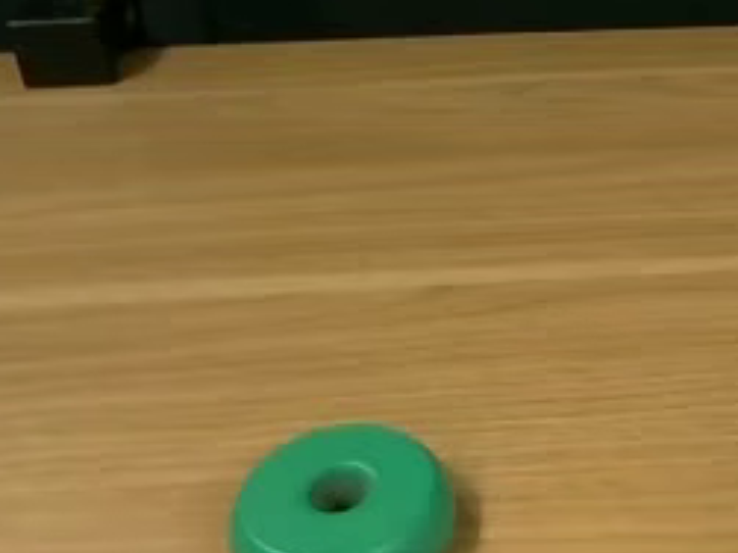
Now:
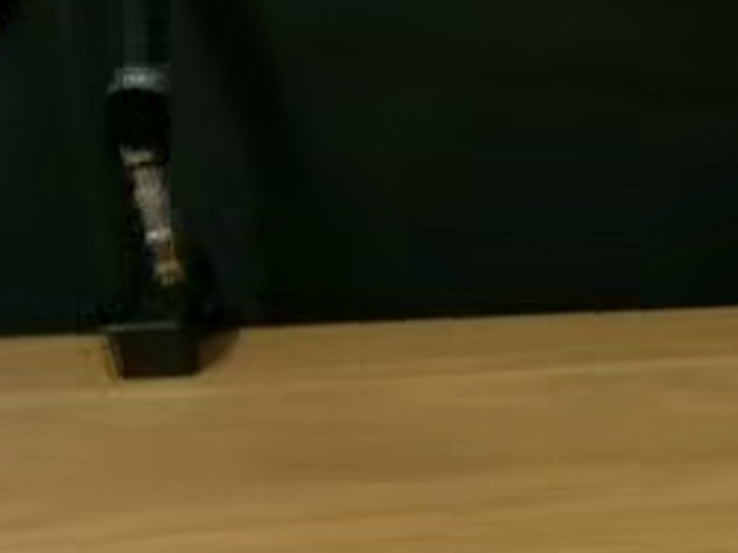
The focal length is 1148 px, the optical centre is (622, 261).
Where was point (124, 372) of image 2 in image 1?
[34, 82]
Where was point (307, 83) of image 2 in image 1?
out of view
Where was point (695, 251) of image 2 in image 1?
out of view
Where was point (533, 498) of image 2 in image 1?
[486, 179]
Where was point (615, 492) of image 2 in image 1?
[577, 174]
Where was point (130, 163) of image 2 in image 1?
out of view
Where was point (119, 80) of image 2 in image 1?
out of view
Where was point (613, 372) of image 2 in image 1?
[576, 77]
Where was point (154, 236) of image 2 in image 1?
out of view
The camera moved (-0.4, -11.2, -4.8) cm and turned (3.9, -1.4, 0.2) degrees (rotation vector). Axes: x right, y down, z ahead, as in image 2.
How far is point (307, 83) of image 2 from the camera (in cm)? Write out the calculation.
Same point in image 1: out of view, so can't triangulate
Depth by eye ≈ 70.7 cm
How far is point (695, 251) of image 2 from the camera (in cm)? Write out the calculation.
Same point in image 1: out of view, so can't triangulate
Depth by eye ≈ 75.3 cm
